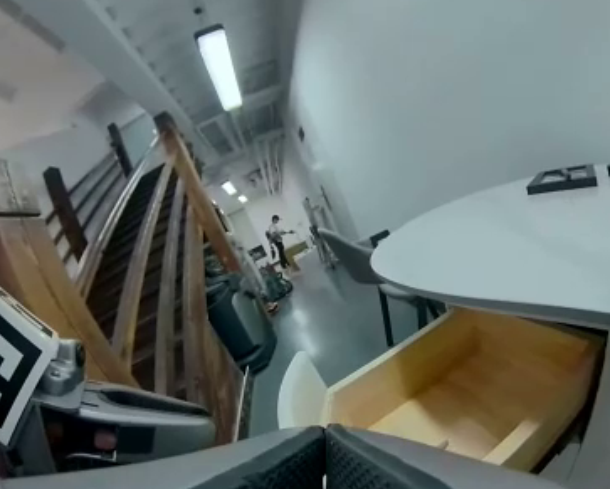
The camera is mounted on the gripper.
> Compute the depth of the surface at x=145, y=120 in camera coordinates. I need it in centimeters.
309.0
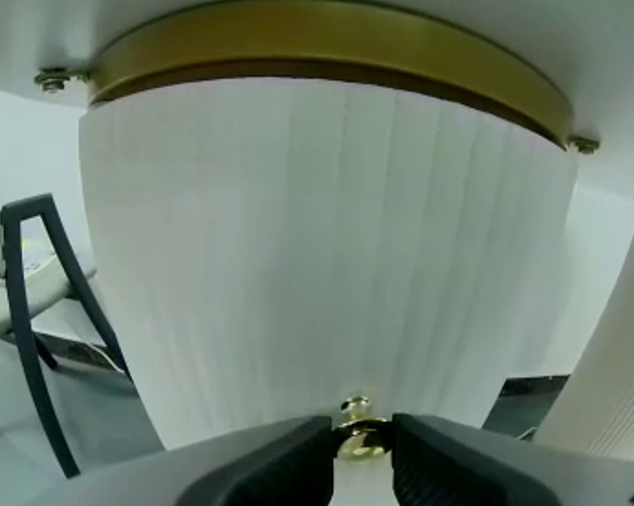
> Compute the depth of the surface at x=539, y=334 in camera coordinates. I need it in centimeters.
65.3
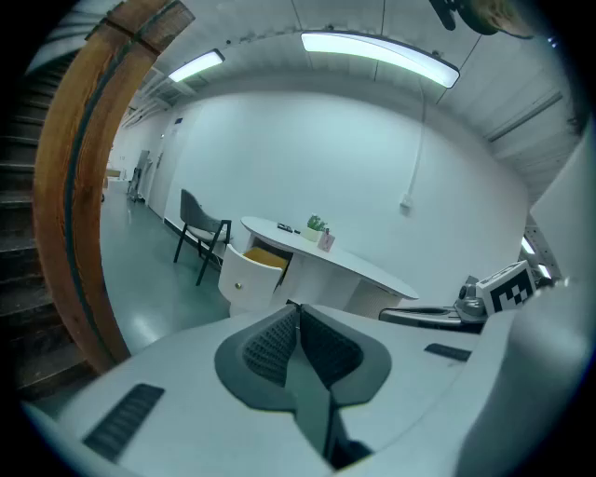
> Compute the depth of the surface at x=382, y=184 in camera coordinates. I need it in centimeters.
108.1
